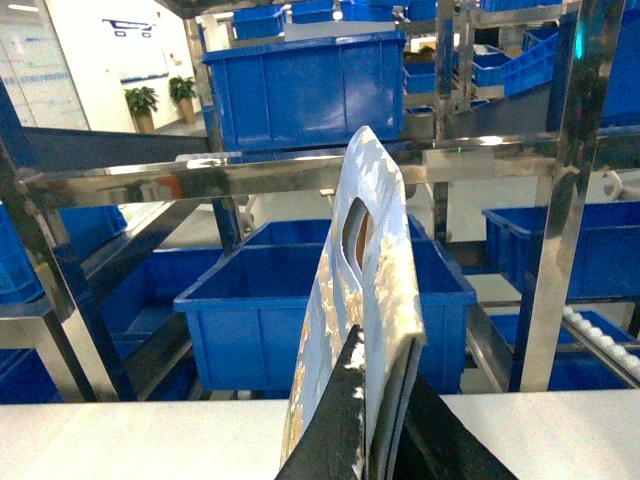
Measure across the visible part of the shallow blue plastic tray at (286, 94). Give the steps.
Real span ≈ 32.3 cm
Endpoints: (215, 101), (401, 84)
Apparent span = √((401 - 215)² + (101 - 84)²) = 187 px
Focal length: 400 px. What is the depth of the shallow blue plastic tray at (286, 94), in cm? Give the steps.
Depth = focal length × real span / apparent span = 400 × 32.3 / 187 = 69.1 cm
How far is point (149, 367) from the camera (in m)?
0.759
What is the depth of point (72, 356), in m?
0.624
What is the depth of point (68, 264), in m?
0.551
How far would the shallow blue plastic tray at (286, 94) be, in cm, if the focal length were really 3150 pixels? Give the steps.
Depth = focal length × real span / apparent span = 3150 × 32.3 / 187 = 544.1 cm
